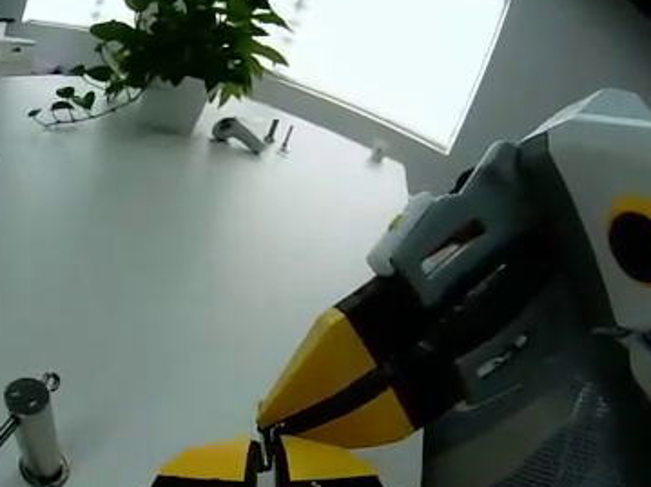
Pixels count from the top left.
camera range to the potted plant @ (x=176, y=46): 61 centimeters
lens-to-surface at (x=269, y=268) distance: 40 centimeters
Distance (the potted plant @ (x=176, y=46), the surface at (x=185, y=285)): 53 centimeters
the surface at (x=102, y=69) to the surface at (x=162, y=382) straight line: 63 centimeters
